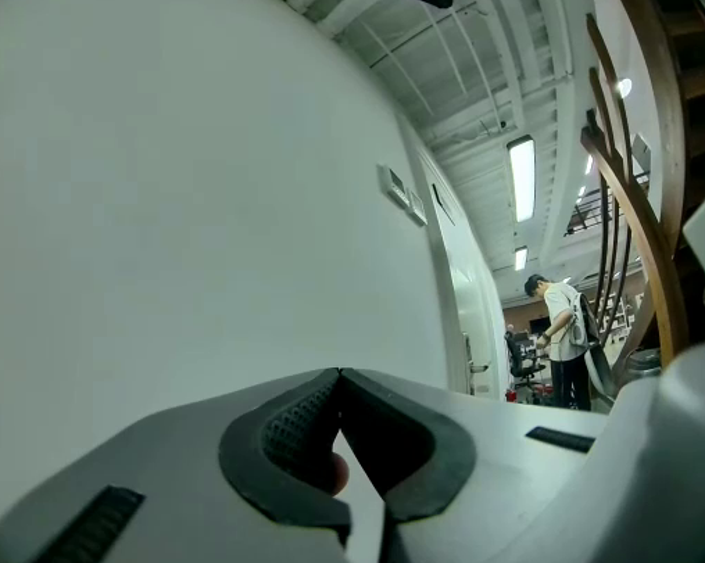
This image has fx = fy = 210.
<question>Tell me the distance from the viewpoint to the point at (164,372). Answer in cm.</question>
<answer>Approximately 9.9 cm.</answer>
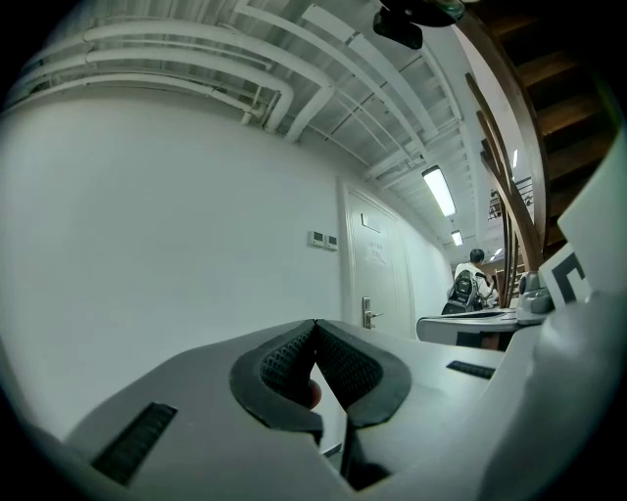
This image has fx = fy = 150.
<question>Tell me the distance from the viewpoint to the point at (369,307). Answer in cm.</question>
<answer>Approximately 104.9 cm.</answer>
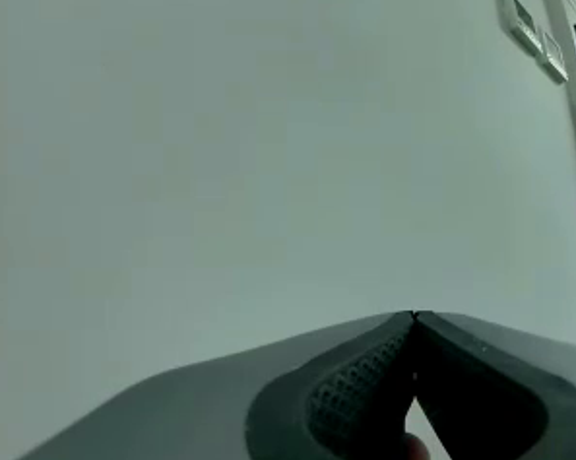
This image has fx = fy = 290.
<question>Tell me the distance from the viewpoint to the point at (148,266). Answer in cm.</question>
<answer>Approximately 13.6 cm.</answer>
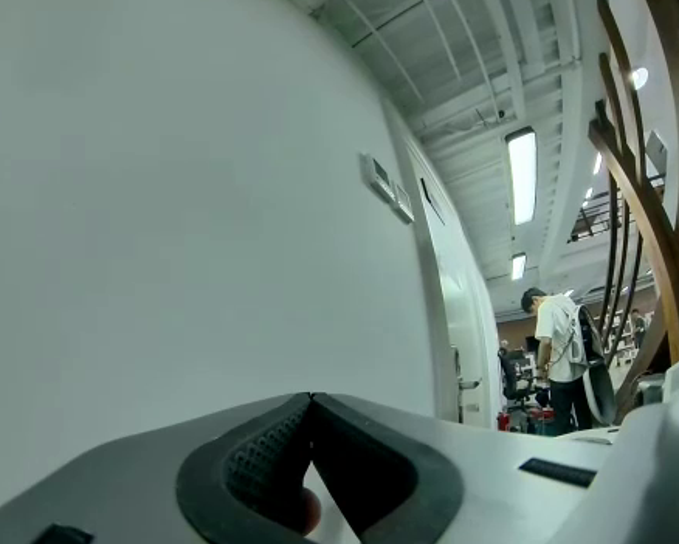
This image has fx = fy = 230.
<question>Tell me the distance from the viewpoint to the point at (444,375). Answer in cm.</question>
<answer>Approximately 54.6 cm.</answer>
